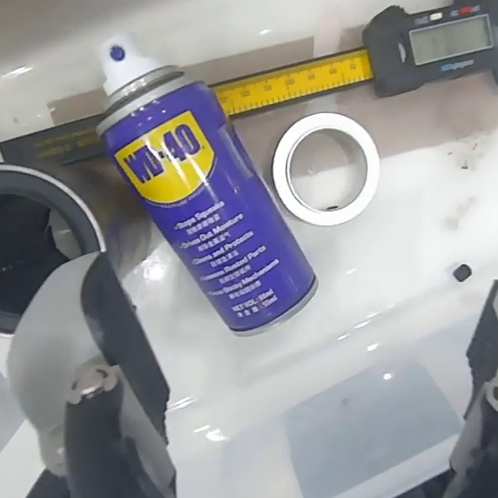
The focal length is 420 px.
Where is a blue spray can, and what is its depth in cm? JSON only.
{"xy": [200, 200], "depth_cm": 13.2}
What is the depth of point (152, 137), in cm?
12.4
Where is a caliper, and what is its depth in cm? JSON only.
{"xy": [451, 39], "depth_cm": 18.3}
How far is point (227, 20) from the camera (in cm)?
17.7
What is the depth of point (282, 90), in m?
0.179
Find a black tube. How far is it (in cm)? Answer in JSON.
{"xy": [3, 247], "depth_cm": 13.3}
